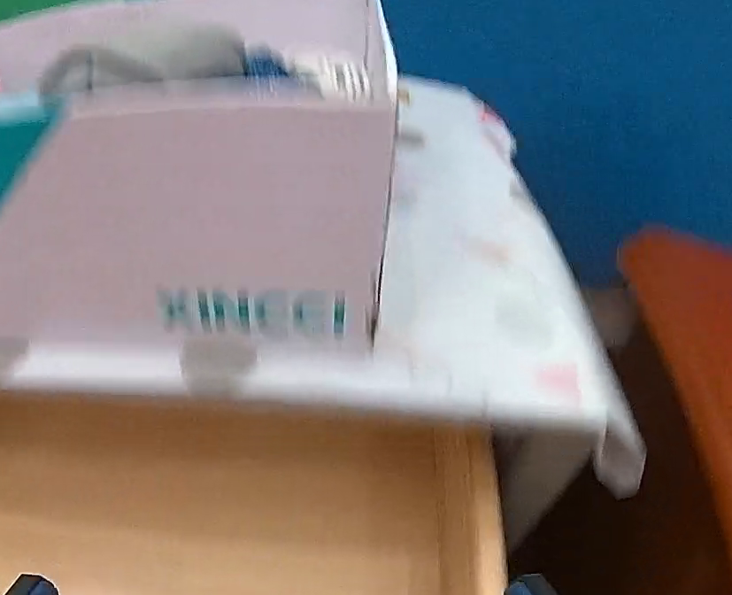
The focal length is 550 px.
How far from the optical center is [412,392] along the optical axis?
0.217 metres

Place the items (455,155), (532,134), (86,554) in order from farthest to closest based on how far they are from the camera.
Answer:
(532,134), (455,155), (86,554)

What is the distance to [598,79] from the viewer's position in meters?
0.519

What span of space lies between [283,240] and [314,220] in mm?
14

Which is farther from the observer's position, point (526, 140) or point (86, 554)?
point (526, 140)

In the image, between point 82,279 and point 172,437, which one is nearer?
point 82,279

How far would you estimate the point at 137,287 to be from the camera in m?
0.196

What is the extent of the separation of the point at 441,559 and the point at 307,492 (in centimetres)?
9.7

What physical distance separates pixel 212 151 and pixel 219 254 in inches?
1.59

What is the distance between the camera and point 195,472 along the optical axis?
0.336 meters

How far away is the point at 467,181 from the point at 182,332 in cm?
22.4

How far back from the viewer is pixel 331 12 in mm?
329

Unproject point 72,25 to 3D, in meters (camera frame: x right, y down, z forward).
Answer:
(-0.198, -0.213, 0.320)

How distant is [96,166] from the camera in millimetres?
163

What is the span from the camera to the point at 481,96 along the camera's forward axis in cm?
54.1

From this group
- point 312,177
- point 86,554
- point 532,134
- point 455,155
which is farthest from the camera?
point 532,134

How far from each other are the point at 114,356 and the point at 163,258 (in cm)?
5.8

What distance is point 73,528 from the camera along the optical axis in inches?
11.48

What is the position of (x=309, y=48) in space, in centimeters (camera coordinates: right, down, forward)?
(-3.2, -17.4, 34.6)

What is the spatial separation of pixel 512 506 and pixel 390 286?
5.47 inches

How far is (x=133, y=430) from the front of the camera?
0.358 metres

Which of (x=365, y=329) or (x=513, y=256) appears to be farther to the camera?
(x=513, y=256)

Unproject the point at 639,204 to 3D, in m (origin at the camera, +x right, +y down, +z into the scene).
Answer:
(0.341, -0.130, 0.611)
